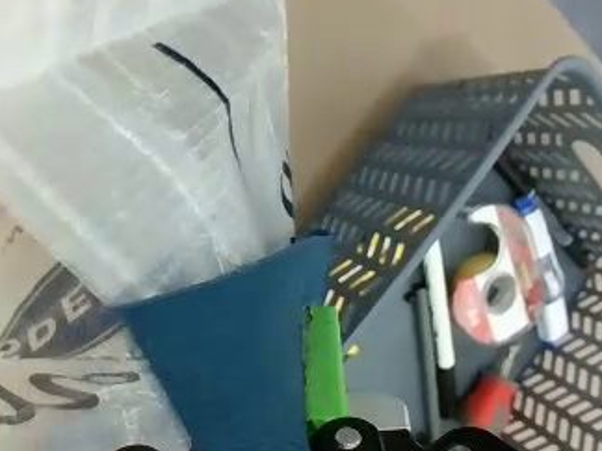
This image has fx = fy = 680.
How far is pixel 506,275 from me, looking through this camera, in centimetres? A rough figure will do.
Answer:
41 centimetres.
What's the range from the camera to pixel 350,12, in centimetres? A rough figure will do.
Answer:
37 centimetres.
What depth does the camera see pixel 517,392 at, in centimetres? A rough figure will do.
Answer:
Somewhere near 43 centimetres.
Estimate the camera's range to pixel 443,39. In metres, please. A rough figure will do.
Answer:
Pixel 443,39 sits about 0.39 metres away.
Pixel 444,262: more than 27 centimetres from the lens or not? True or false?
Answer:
True.
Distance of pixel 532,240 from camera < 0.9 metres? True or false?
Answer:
True.
